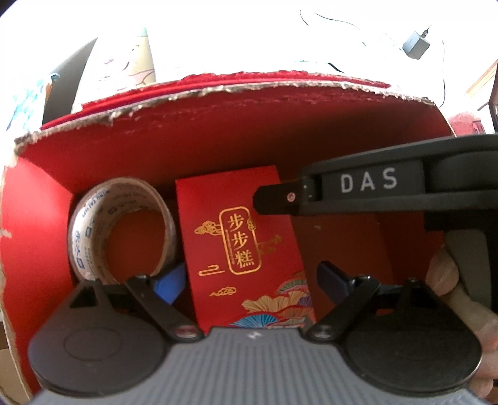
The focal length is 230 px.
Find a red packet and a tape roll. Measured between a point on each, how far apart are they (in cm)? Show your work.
Red packet: at (242, 258), depth ≈ 14.2 cm
Tape roll: at (116, 197), depth ≈ 15.4 cm
Difference across the image ≈ 10.6 cm
Depth difference = 15.4 − 14.2 = 1.2 cm
Straight-line distance = √(difference across the image² + depth difference²) = √(10.6² + 1.2²) = 10.7 cm
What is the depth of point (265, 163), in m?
0.176
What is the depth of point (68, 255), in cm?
11.4
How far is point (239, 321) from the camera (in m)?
0.130
